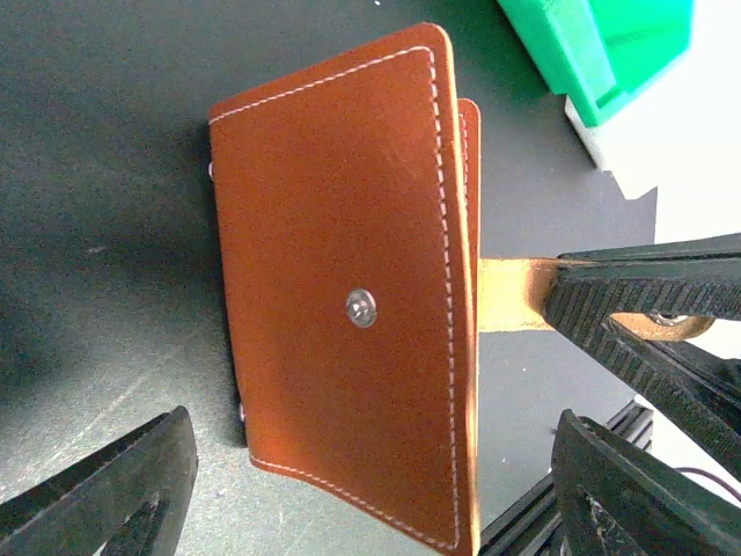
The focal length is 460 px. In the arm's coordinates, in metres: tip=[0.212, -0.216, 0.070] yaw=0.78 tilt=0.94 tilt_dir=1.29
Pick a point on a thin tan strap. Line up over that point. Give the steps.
Thin tan strap: pixel (510, 295)
Where the gripper would land: (328, 422)
Offset right in the picture ≈ 0.042 m
Offset up in the picture ≈ 0.029 m
Picture right, in the arm's axes = (cos(yaw), sin(yaw)) = (cos(0.78), sin(0.78)) = (0.711, 0.703)
Picture up, in the arm's axes = (-sin(yaw), cos(yaw)) = (-0.703, 0.711)
Move = offset right × picture right + offset up × picture up = 0.042 × (0.711, 0.703) + 0.029 × (-0.703, 0.711) = (0.009, 0.050) m
New position = tip + move = (0.212, -0.216) + (0.009, 0.050) = (0.221, -0.166) m
Length of the move = √(0.009² + 0.050²) = 0.051 m
Already lined up (within 0.02 m)? 0.051 ≥ 0.02, so no
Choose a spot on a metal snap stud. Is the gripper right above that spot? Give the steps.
Metal snap stud: pixel (361, 306)
Where the gripper would land: (328, 422)
Offset right in the picture ≈ 0.001 m
Offset up in the picture ≈ 0.028 m
Picture right, in the arm's axes = (cos(yaw), sin(yaw)) = (cos(0.78), sin(0.78)) = (0.711, 0.703)
Picture up, in the arm's axes = (-sin(yaw), cos(yaw)) = (-0.703, 0.711)
Move = offset right × picture right + offset up × picture up = 0.001 × (0.711, 0.703) + 0.028 × (-0.703, 0.711) = (-0.019, 0.021) m
New position = tip + move = (0.212, -0.216) + (-0.019, 0.021) = (0.193, -0.195) m
Length of the move = √((-0.019)² + 0.021²) = 0.028 m
Lined up (within 0.02 m)? 0.028 ≥ 0.02, so no
